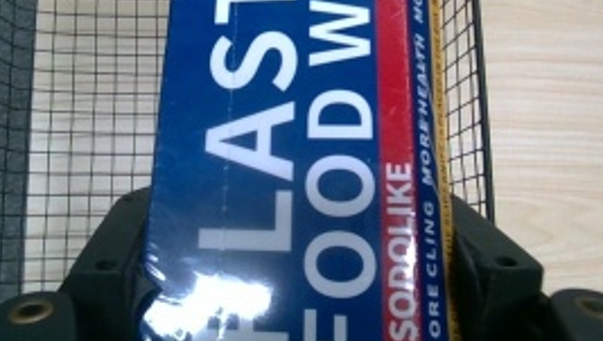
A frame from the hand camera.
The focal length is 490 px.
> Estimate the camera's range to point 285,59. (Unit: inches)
3.3 in
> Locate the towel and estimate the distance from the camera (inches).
No towel in this image
